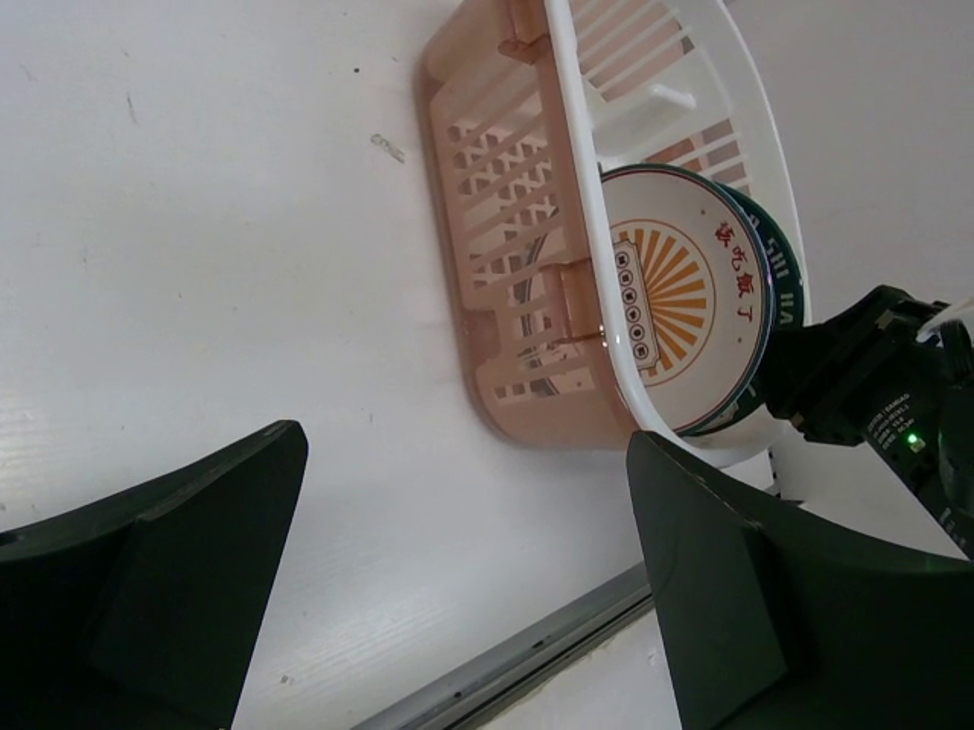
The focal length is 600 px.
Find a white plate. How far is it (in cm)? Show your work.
Position in the image: (685, 242)
Opposite edges: (674, 167), (719, 413)
Size in pixels = √((719 - 674)² + (413 - 167)²) = 250 px
Real size ≈ 16.6 cm
Depth = focal length · real size / size in pixels = 600 · 16.6 / 250 = 39.8 cm
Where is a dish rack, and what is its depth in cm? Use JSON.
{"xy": [542, 95], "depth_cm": 35.4}
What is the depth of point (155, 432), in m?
0.313
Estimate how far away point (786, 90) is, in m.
0.819
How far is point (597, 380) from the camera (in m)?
0.342
